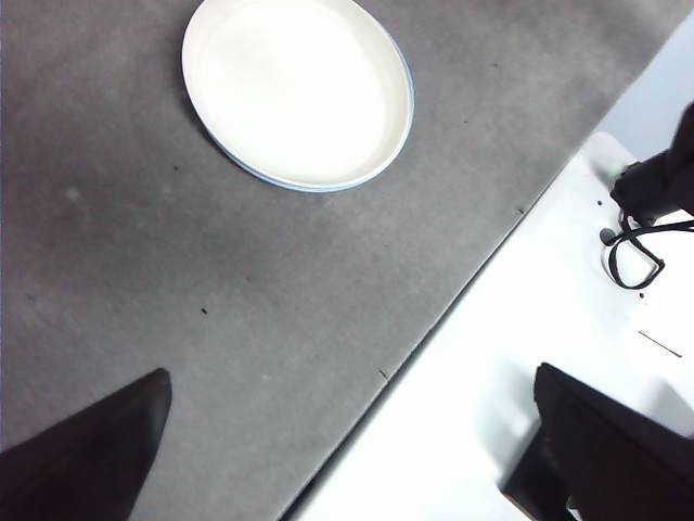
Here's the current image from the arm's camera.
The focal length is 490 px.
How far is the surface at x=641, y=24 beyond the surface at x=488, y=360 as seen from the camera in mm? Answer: 156 millimetres.
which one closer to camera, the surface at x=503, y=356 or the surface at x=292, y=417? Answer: The surface at x=292, y=417.
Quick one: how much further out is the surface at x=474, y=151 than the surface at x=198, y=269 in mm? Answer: 101 millimetres.
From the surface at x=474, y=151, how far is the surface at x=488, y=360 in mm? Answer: 209 millimetres.
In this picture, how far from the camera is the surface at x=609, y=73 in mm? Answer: 576 millimetres.
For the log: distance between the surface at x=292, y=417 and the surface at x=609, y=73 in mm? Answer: 521 millimetres.
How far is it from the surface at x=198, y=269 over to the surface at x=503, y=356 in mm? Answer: 283 millimetres.
